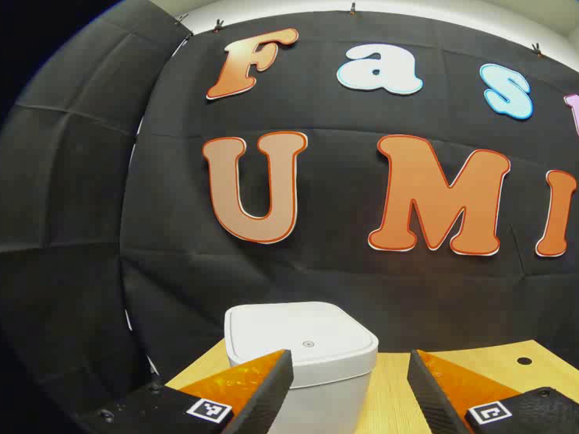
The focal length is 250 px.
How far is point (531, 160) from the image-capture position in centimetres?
43.2

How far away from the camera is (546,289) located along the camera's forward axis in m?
0.441

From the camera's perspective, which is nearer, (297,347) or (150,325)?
(297,347)

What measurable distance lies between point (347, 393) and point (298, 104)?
726 mm

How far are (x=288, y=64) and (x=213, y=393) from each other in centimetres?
83.2

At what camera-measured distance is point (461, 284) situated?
532 millimetres

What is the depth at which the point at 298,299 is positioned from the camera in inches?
26.46

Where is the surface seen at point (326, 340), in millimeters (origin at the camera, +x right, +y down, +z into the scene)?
(43, 195, 309)

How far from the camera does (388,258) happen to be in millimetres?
576

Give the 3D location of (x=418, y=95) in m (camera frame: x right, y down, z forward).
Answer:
(0.315, -0.379, 0.526)

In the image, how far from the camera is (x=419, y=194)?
533 mm

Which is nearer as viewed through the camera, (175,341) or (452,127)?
(452,127)

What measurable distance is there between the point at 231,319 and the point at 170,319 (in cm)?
52.9

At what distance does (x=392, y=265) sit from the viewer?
576 mm

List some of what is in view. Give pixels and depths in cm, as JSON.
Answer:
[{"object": "white square garbage bin", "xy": [312, 374], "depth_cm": 25.4}]

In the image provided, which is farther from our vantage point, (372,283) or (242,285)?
(242,285)

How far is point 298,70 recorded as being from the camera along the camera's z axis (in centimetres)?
62.9

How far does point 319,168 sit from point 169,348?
87.4 centimetres
